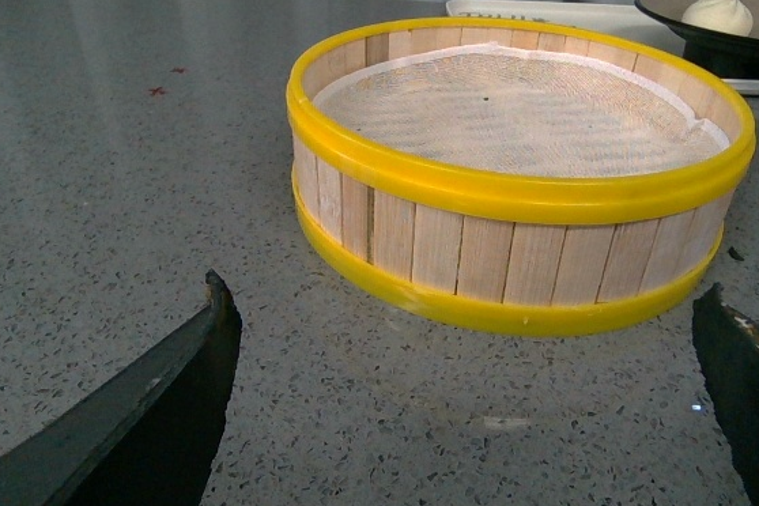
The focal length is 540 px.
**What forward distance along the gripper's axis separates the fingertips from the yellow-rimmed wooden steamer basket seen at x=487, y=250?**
Around 3.0 in to go.

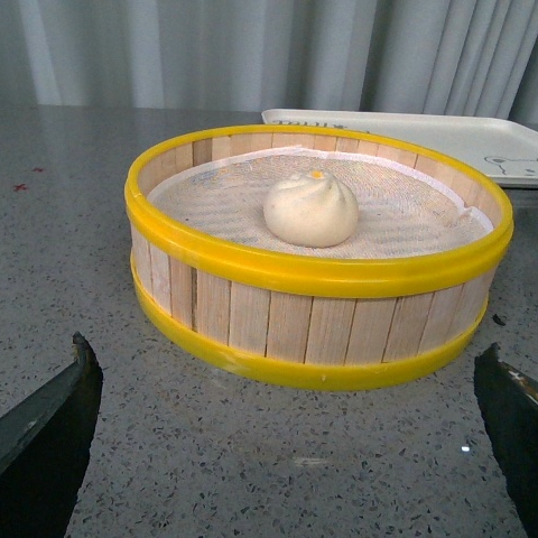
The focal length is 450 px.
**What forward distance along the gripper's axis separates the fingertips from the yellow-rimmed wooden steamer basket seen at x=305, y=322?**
Around 2.9 in to go.

